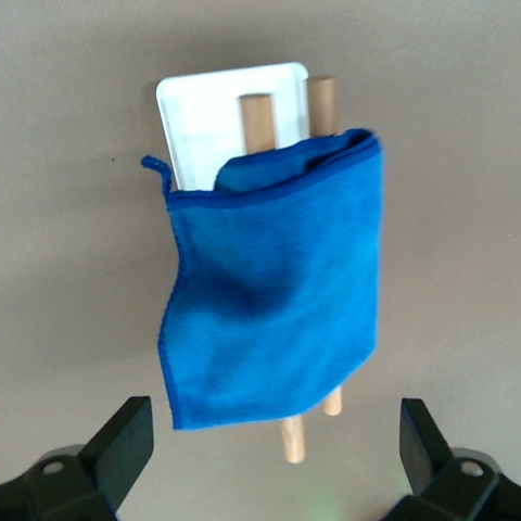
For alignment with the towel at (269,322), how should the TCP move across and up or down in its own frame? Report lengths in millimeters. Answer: Left by 6 mm, then up by 30 mm.
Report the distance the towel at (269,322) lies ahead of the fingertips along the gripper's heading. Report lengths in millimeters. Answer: About 44 mm.
